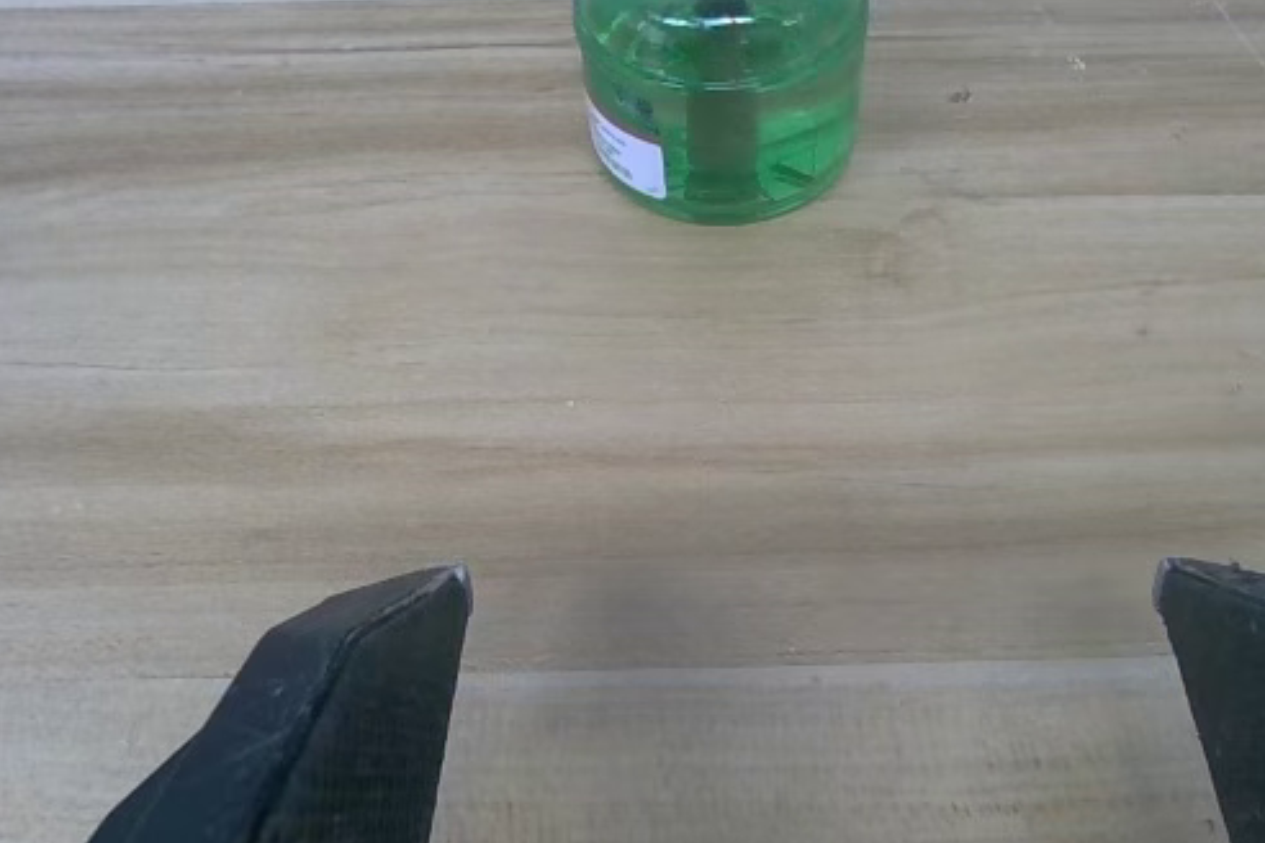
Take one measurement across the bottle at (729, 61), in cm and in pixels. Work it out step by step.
Actual span ≈ 4.0 cm
Edge pixels: (582, 61), (862, 61)
Span in the image = 862 - 582 = 280 px
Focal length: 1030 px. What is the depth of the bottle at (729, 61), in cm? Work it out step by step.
Distance = focal length × actual span / span in the image = 1030 × 4.0 / 280 = 14.7 cm
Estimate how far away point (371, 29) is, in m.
0.186
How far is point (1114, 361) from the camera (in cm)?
14.4
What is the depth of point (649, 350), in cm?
14.8
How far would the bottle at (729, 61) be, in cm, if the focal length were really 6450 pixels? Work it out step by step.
Distance = focal length × actual span / span in the image = 6450 × 4.0 / 280 = 92.1 cm
